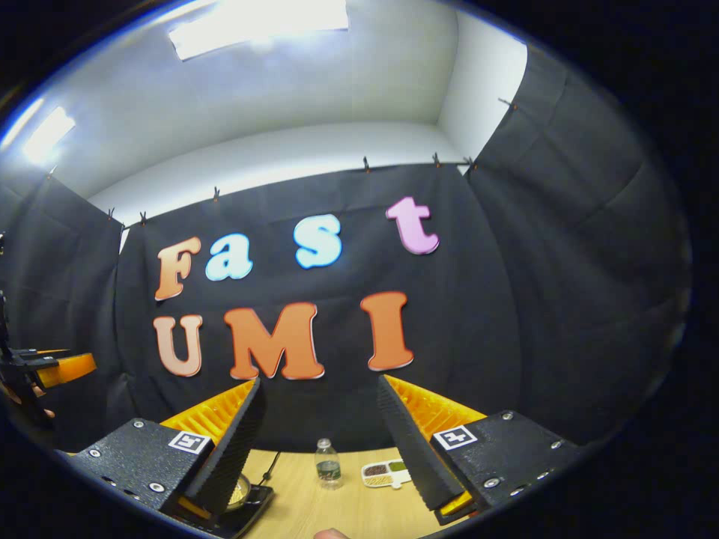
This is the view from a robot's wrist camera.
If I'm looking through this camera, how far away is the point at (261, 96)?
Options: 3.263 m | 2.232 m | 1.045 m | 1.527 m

1.527 m

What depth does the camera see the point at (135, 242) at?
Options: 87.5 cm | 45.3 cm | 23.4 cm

87.5 cm

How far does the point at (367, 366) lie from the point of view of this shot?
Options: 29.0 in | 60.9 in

29.0 in

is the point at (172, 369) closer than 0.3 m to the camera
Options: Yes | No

No

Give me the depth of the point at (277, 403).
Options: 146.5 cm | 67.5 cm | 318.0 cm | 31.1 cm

67.5 cm

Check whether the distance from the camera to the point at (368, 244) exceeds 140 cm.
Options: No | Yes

No

